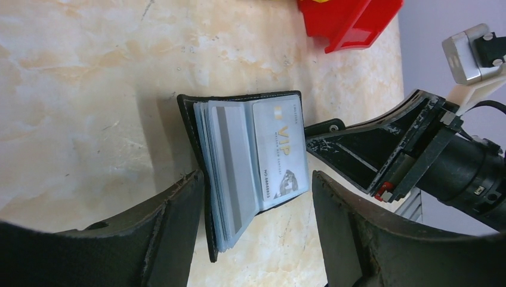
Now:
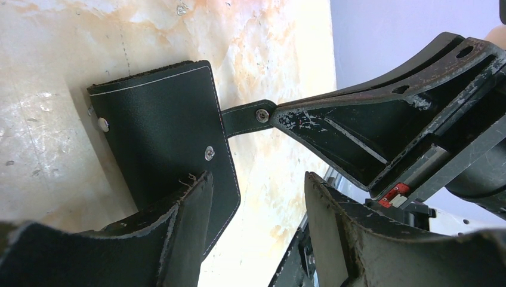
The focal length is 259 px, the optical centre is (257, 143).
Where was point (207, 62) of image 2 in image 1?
[298, 92]
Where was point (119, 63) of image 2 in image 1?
[253, 87]
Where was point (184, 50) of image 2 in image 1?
[286, 85]
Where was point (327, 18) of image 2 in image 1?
[398, 77]
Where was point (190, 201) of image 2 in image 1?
on the gripper
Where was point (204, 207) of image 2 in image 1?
on the gripper
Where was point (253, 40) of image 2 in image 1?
[330, 86]
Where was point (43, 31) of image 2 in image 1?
[228, 69]
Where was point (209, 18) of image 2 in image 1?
[302, 69]
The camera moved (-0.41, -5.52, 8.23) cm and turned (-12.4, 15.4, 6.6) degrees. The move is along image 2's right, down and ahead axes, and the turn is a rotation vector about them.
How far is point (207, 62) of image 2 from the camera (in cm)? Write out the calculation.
Same point in image 1: (298, 92)
Lens distortion: small
Corrected for the turn = (298, 92) rotated by (12.4, -15.4, -6.6) degrees = (218, 30)
Disparity in y = 30 − 62 = -32 px
Pixels from centre = 30 − 143 = -113 px
Depth = (focal length × move down − pixels from centre × move ahead) / disparity = (259 × (-5.52) − (-113) × 8.23) / (-32) = (-1429.68 − (-929.99)) / (-32) = -499.69 / (-32) = 15.6 cm
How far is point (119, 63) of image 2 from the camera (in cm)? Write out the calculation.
Same point in image 1: (253, 87)
Lens distortion: small
Corrected for the turn = (253, 87) rotated by (12.4, -15.4, -6.6) degrees = (167, 25)
Disparity in x = 167 − 119 = 48 px
Pixels from centre = 167 − 257 = -90 px
Depth = (focal length × move right − pixels from centre × move ahead) / disparity = (259 × (-0.41) − (-90) × 8.23) / 48 = (-106.19 − (-740.7)) / 48 = 634.51 / 48 = 13.2 cm
